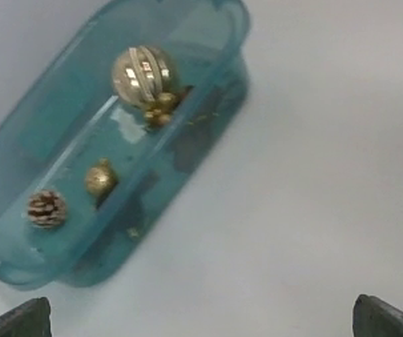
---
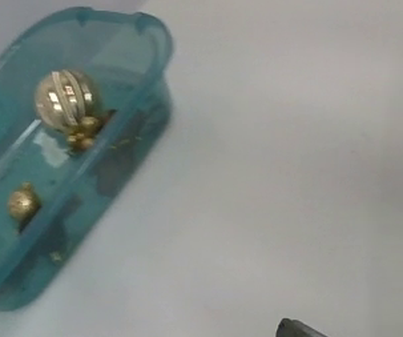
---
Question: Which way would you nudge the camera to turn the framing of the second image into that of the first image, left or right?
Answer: left

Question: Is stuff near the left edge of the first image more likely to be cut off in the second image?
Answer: yes

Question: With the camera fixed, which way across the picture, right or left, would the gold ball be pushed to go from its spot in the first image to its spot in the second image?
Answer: left

